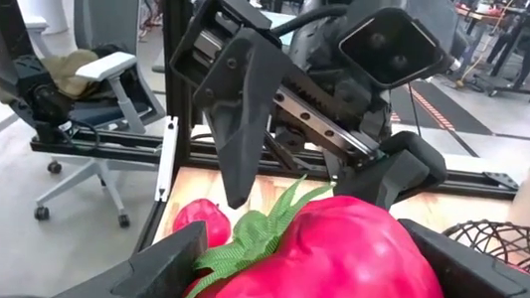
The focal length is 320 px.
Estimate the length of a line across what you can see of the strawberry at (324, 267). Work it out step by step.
Actual size ≈ 6.0 cm
Opposite edges: (195, 267), (431, 267)
Size in the image = 431 − 195 = 236 px
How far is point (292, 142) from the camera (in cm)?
23.2
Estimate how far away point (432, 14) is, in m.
0.160
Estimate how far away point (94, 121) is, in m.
1.309
